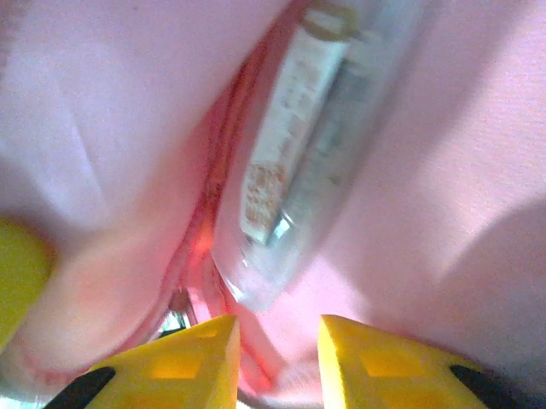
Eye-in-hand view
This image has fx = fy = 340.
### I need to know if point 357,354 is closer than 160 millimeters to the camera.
yes

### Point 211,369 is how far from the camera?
63 millimeters

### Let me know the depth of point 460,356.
69 millimeters

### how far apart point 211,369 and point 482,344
54 millimeters

